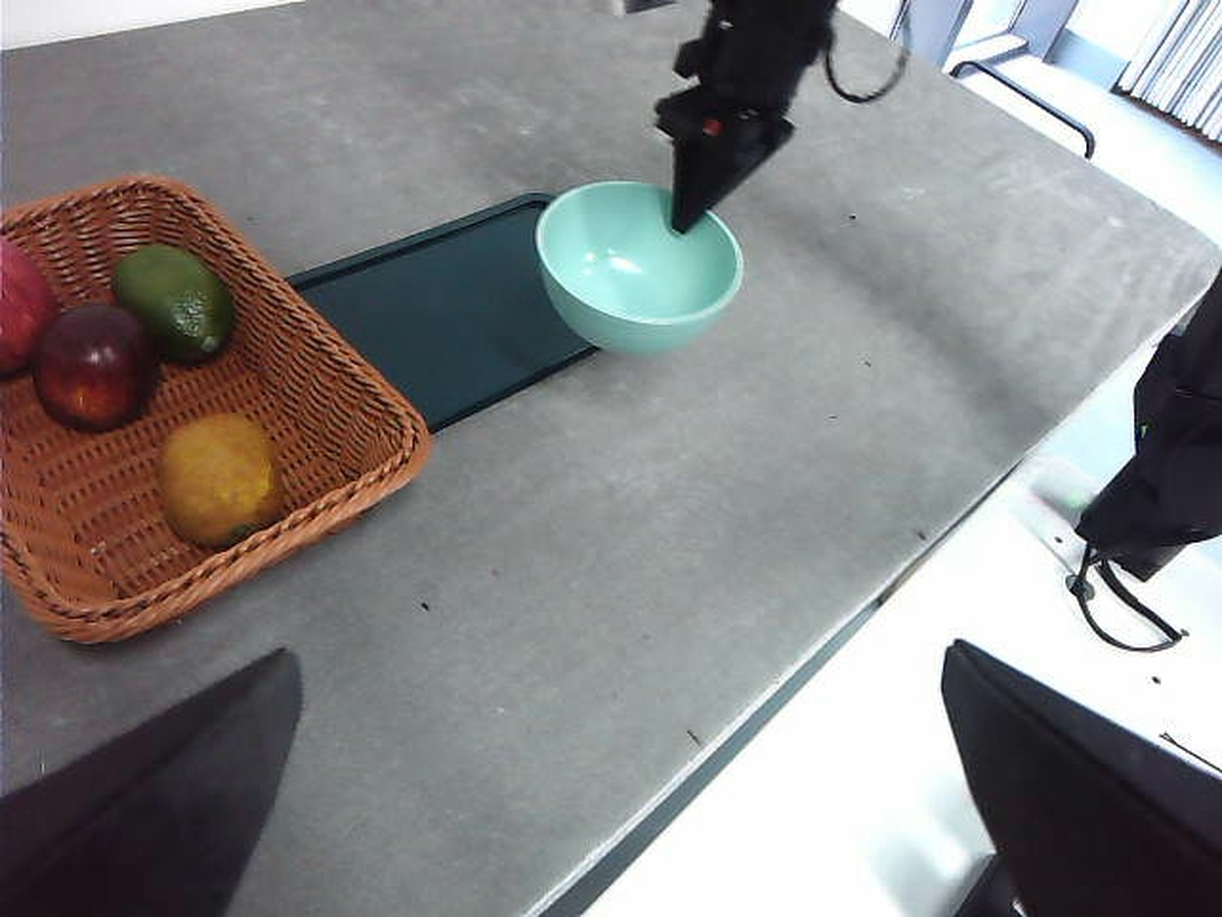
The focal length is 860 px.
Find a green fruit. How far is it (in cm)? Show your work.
Position in the image: (174, 302)
Edges: (138, 250), (219, 352)
Span in pixels = sqrt((219 - 138)**2 + (352 - 250)**2) = 130 px
Real span ~ 7.4 cm
Depth = focal length * real span / span in pixels = 860 * 7.4 / 130 = 49.0 cm
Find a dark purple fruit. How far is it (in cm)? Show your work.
Position in the image: (94, 367)
Edges: (95, 302), (95, 430)
Span in pixels = 430 - 302 = 128 px
Real span ~ 6.8 cm
Depth = focal length * real span / span in pixels = 860 * 6.8 / 128 = 45.7 cm
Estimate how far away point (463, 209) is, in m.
0.69
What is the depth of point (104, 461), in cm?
47.1
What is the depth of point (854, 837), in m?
0.44
